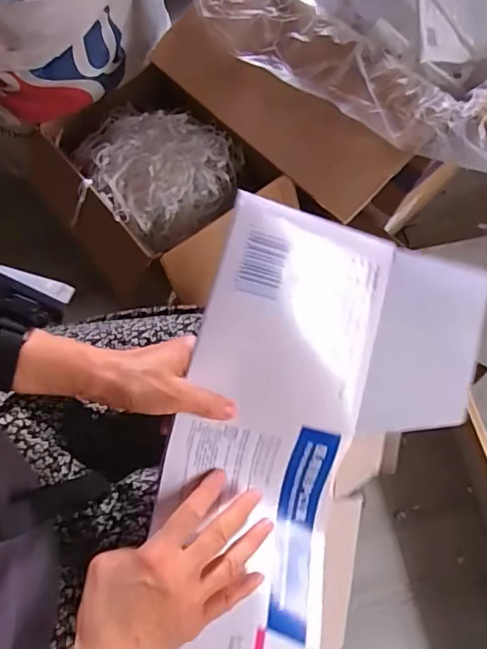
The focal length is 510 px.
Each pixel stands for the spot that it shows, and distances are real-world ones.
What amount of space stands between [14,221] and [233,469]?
93.9cm

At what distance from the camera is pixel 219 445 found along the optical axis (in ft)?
1.534

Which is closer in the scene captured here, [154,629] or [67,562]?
[154,629]

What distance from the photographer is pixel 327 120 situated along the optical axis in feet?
2.146

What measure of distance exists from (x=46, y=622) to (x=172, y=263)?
0.469m

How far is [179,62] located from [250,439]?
531 mm

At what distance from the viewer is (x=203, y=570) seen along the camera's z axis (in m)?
0.419

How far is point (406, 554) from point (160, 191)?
0.776 m

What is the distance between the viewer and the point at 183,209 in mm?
829

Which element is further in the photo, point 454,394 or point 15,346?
point 454,394

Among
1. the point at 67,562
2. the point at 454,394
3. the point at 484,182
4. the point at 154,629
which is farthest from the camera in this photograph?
the point at 484,182

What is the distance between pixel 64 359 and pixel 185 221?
482 mm

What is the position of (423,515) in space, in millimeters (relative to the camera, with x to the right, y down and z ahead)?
(325, 345, 1007)

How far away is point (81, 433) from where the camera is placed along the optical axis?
51.7cm

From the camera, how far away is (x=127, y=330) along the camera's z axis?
0.573 metres

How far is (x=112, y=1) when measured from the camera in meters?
0.676

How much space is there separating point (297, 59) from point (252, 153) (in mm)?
230

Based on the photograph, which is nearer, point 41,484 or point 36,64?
point 41,484

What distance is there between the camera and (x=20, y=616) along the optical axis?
39.4cm

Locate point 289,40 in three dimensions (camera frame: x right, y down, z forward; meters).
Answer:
(0.062, -0.387, 0.663)

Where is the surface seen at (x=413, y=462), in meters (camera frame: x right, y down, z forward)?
(0.316, 0.255, 1.025)

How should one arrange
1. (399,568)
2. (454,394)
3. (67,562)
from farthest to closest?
(399,568) > (454,394) > (67,562)

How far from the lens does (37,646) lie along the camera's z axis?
41.5 centimetres
